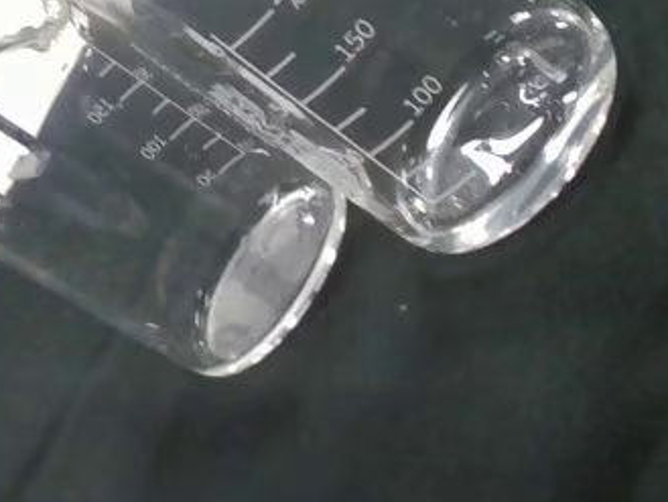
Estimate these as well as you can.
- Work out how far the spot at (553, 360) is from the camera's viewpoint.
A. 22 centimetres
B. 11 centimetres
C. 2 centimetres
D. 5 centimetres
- A
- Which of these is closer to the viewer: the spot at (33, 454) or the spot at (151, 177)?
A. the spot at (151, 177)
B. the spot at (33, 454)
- A
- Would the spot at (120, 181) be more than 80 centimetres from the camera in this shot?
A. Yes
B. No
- B
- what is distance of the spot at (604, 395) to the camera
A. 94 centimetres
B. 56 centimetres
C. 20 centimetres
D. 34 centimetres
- C
